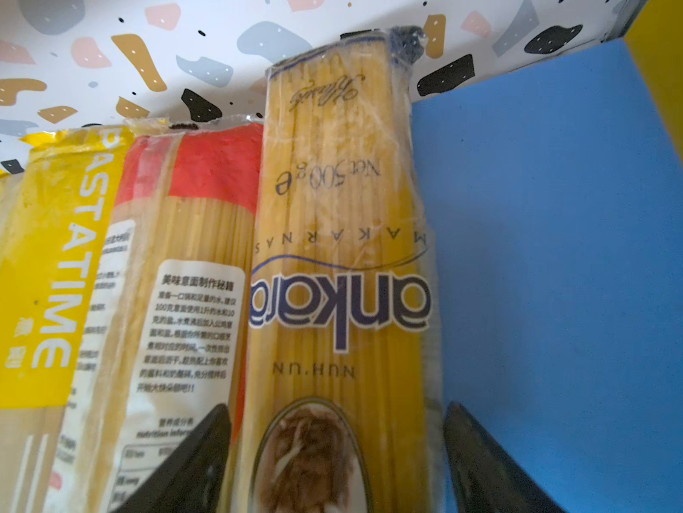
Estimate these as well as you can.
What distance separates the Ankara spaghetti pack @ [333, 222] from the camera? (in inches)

4.1 inches or so.

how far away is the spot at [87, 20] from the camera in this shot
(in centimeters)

I'd say 20.4 centimeters.

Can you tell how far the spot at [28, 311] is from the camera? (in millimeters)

Depth: 140 millimeters.

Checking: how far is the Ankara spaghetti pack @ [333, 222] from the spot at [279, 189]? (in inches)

Around 1.1 inches.

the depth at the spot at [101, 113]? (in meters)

The depth is 0.273 meters.

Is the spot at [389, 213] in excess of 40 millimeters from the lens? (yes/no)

Yes

